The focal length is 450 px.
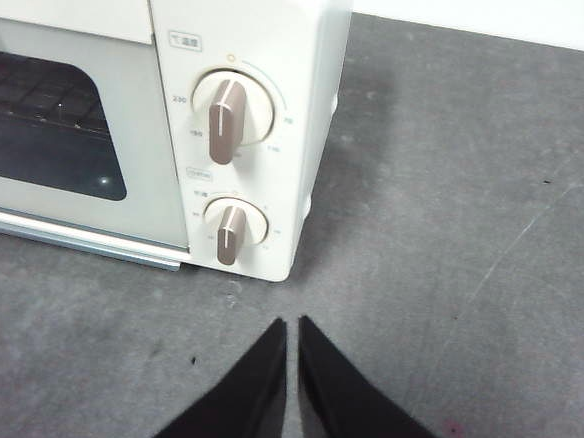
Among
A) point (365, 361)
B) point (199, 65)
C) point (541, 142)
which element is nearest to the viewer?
point (199, 65)

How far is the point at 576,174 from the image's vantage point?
42.0cm

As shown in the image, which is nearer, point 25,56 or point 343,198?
point 25,56

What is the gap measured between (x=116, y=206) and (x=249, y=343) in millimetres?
117

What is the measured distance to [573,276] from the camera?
34.0 cm

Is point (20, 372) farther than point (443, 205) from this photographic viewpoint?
No

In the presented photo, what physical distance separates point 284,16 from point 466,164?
0.307 metres

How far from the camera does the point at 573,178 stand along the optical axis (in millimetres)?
415

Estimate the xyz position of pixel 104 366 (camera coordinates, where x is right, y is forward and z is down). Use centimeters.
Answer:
(-11.2, 26.8, 8.8)

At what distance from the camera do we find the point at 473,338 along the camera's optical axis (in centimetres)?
29.9

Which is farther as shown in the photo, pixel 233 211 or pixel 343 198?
pixel 343 198

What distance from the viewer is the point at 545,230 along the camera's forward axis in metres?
0.369

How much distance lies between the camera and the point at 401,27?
23.45 inches

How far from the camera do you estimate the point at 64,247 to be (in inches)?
12.72

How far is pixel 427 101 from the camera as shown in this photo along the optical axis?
484mm

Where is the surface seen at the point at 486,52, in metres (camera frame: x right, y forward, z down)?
(0.242, 0.567, -0.207)

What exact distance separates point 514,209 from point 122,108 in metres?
0.321

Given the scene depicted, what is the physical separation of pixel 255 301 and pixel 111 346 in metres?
0.093

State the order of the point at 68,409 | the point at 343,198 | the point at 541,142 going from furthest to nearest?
the point at 541,142, the point at 343,198, the point at 68,409

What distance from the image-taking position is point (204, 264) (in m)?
0.287

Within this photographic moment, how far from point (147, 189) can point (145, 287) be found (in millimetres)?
87

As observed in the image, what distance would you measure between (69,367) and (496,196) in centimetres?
35.0

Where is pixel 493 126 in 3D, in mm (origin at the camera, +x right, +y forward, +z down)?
(205, 462, -94)
